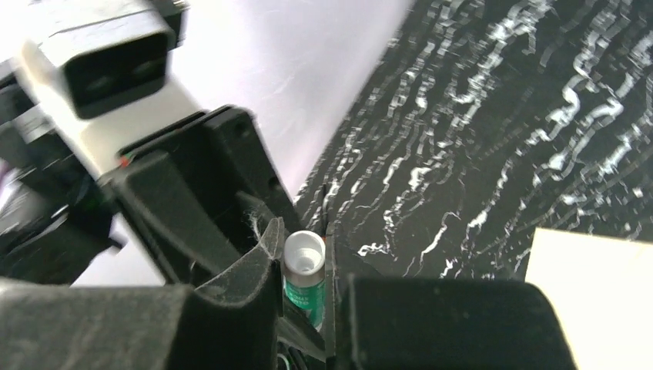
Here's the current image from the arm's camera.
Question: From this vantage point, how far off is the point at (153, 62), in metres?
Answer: 0.136 m

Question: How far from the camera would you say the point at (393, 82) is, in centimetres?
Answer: 64.6 cm

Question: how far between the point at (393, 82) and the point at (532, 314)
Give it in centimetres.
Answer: 66.1 cm

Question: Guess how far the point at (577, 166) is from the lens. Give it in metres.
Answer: 0.370 m

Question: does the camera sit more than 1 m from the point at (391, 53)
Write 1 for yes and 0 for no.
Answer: 0

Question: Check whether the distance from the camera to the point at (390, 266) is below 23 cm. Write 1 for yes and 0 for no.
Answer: 0

